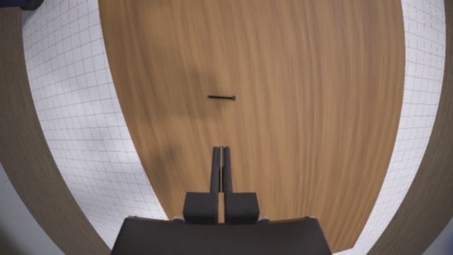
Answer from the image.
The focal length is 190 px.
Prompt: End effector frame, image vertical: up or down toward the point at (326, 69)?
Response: up

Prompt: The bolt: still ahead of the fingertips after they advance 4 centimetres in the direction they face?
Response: yes

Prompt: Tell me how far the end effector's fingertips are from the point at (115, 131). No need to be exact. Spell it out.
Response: sixteen centimetres

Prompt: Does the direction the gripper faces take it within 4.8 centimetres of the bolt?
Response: yes

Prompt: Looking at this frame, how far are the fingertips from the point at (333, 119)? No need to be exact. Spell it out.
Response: fourteen centimetres

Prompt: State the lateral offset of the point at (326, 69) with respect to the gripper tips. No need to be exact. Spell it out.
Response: ten centimetres to the right

